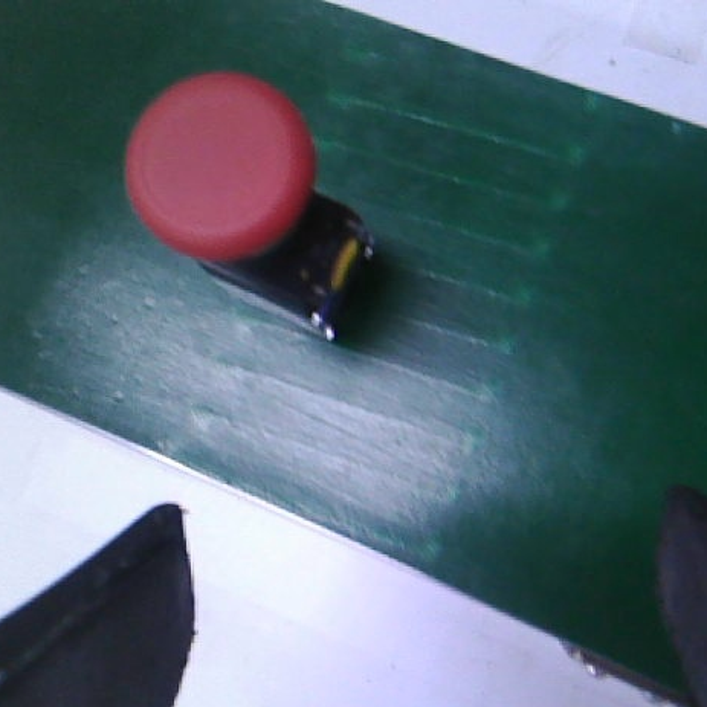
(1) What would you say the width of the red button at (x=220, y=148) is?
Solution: 3.7 centimeters
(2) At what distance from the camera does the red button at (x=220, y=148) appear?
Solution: 14.6 centimeters
